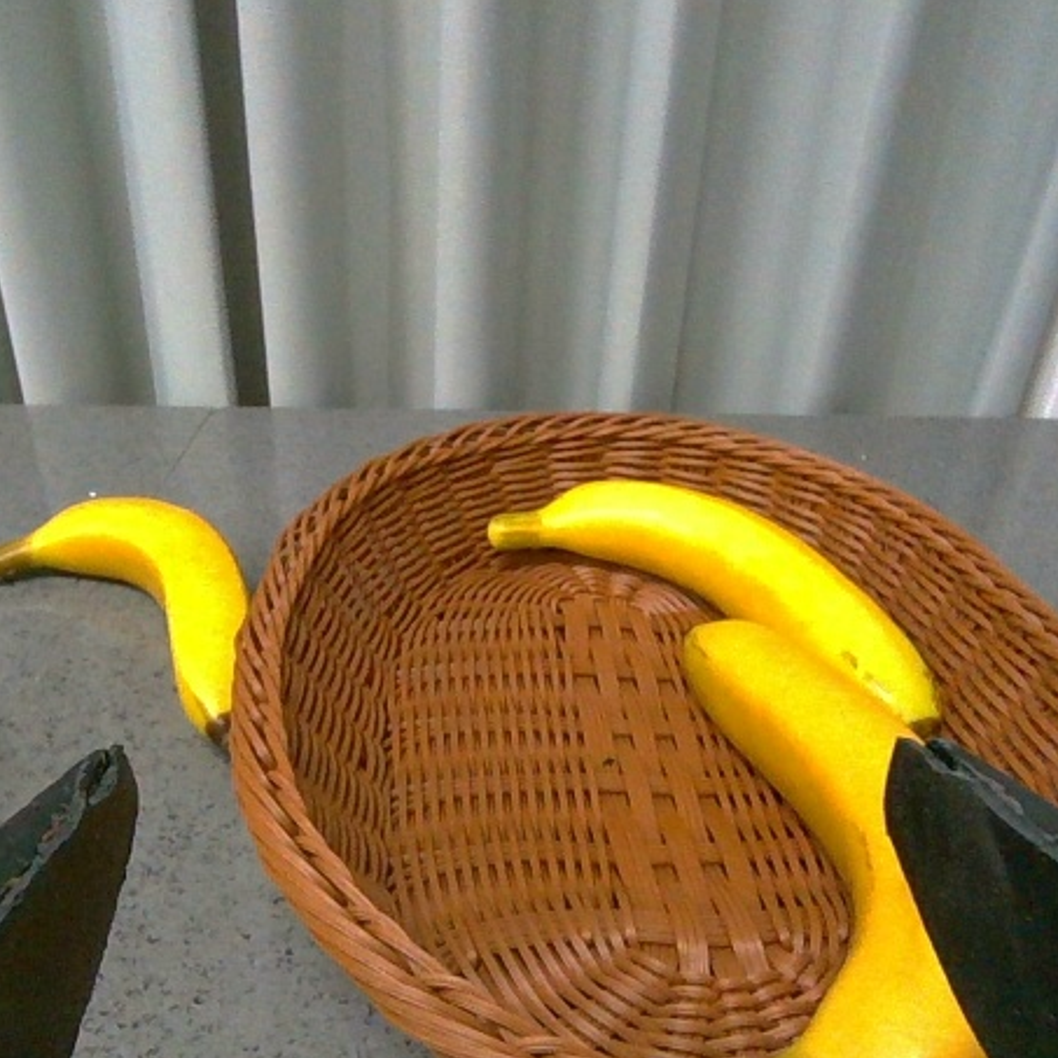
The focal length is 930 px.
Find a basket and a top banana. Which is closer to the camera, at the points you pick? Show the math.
Basket: at (496, 809), depth ≈ 29.9 cm
Top banana: at (699, 540), depth ≈ 38.5 cm
Compare the depths: 29.9 < 38.5
Closer: basket
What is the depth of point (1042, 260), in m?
0.598
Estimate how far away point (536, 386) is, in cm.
67.7
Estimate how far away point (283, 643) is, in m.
0.296
